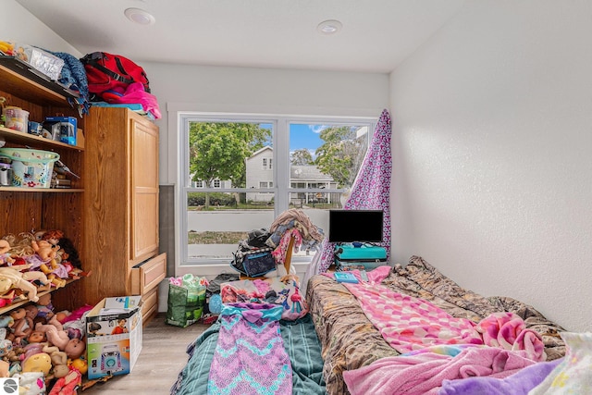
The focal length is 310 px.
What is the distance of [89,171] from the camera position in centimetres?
247

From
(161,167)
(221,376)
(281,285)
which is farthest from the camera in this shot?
(161,167)

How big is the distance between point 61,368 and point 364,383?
1.90 metres

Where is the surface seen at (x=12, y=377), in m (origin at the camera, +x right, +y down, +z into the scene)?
(-1.54, 0.98, 1.69)

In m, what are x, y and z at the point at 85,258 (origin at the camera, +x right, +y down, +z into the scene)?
(-1.67, 0.48, 2.47)

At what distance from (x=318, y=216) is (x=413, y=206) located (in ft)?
2.86

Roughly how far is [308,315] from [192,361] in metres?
0.87

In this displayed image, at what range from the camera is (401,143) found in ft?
10.1

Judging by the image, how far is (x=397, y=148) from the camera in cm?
317

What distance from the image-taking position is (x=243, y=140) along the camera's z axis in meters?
3.36

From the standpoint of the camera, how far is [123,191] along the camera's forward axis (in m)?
2.48

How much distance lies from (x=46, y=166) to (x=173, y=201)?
1.20 m

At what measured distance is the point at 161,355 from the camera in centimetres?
232

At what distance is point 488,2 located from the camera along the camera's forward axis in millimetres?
1920

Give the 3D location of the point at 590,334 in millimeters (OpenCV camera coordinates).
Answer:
(877, 408, 928)

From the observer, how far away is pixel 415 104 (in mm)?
2811

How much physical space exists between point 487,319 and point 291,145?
2436 mm

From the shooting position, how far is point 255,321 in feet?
6.66

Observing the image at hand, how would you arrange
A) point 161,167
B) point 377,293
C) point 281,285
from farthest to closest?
point 161,167 → point 281,285 → point 377,293

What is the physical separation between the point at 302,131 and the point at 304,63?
70cm

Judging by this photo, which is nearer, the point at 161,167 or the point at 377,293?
the point at 377,293

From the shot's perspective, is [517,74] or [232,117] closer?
[517,74]
